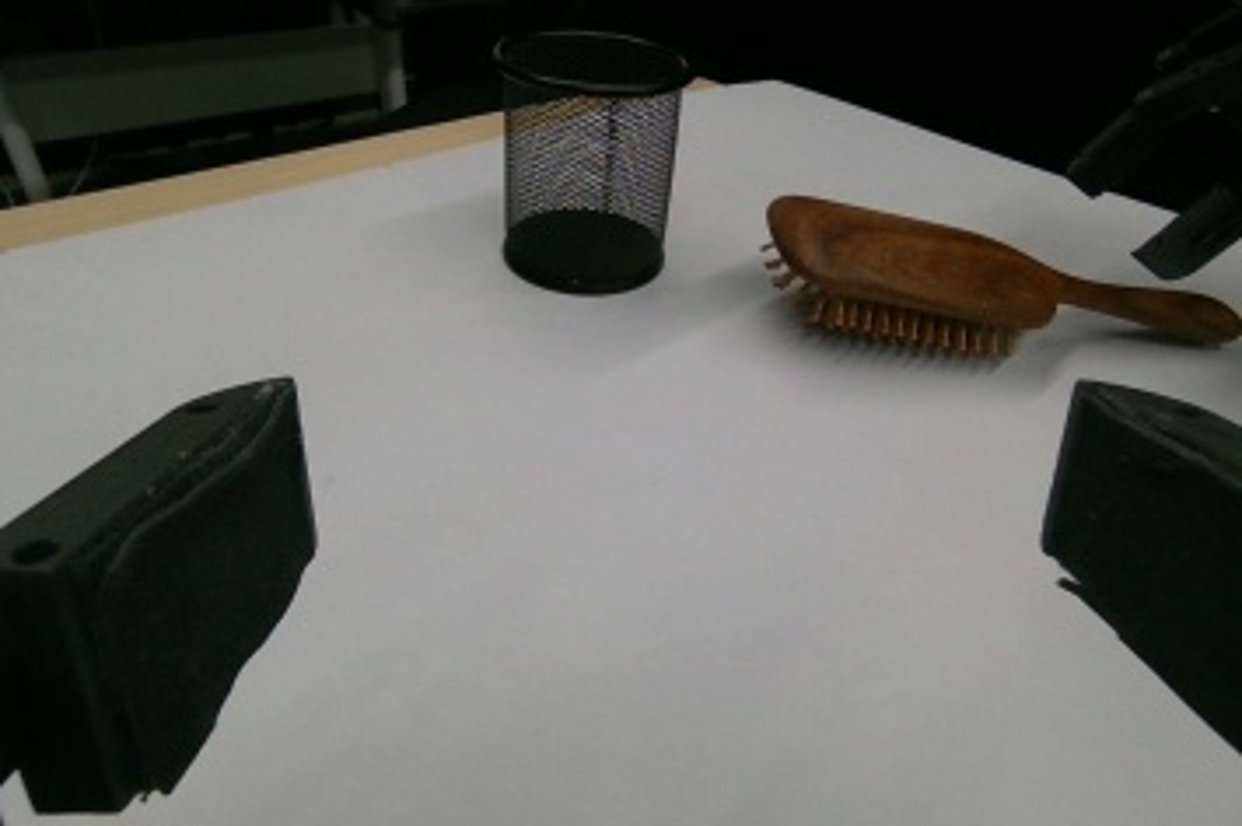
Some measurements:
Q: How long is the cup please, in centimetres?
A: 12.7 cm
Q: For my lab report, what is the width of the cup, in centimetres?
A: 7.6 cm
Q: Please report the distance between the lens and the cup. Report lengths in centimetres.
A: 30.7 cm
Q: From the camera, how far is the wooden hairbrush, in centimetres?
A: 31.8 cm
